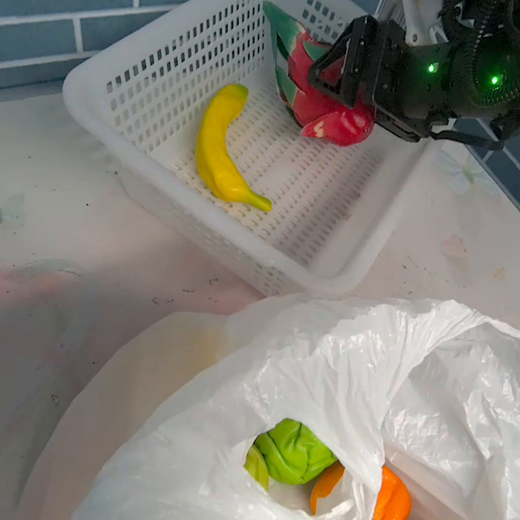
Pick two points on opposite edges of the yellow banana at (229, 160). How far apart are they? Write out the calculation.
Actual size ≈ 11.4 cm
Edges: (215, 95), (238, 202)
Size in pixels = √((238 − 215)² + (202 − 95)²) = 109 px
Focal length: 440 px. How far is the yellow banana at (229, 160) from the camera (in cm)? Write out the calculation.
Depth = focal length × actual size ÷ size in pixels = 440 × 11.4 ÷ 109 = 46.0 cm
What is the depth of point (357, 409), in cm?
19.5
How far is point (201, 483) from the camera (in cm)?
17.3
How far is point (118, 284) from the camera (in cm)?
38.4
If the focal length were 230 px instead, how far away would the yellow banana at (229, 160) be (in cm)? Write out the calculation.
Depth = focal length × actual size ÷ size in pixels = 230 × 11.4 ÷ 109 = 24.1 cm
